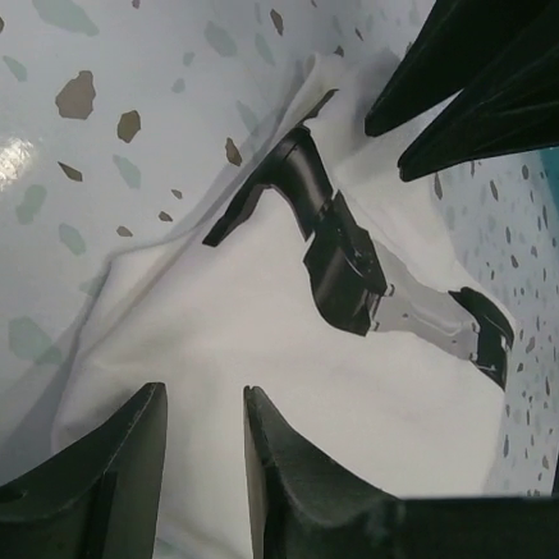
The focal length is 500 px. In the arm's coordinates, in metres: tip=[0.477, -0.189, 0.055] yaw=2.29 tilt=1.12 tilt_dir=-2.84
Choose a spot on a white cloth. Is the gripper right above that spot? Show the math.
White cloth: at (198, 319)
Spot straight below the gripper: (137, 389)
Offset right in the image ≈ 0.013 m
Offset up in the image ≈ 0.024 m
Image right, in the arm's axes = (cos(yaw), sin(yaw)) = (cos(2.29), sin(2.29)) = (-0.659, 0.752)
Image up, in the arm's axes = (-sin(yaw), cos(yaw)) = (-0.752, -0.659)
Move = offset right × image right + offset up × image up = 0.013 × (-0.659, 0.752) + 0.024 × (-0.752, -0.659) = (-0.027, -0.006) m
New position = tip + move = (0.477, -0.189) + (-0.027, -0.006) = (0.450, -0.195) m
Length of the move = √((-0.027)² + (-0.006)²) = 0.028 m
Lined up (within 0.02 m)? 0.028 ≥ 0.02, so no
